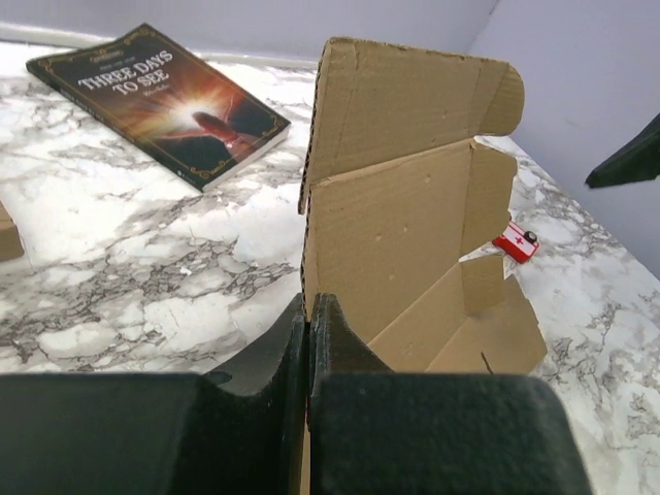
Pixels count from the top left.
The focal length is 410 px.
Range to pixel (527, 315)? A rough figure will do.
16 in
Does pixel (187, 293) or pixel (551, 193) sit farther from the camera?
pixel (551, 193)
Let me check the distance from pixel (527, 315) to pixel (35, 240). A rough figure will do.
17 in
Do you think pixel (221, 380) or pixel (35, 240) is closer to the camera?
pixel (221, 380)
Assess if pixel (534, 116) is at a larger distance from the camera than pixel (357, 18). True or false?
true
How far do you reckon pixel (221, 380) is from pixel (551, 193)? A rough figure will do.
27 in
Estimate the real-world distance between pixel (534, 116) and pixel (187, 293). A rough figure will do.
28 in
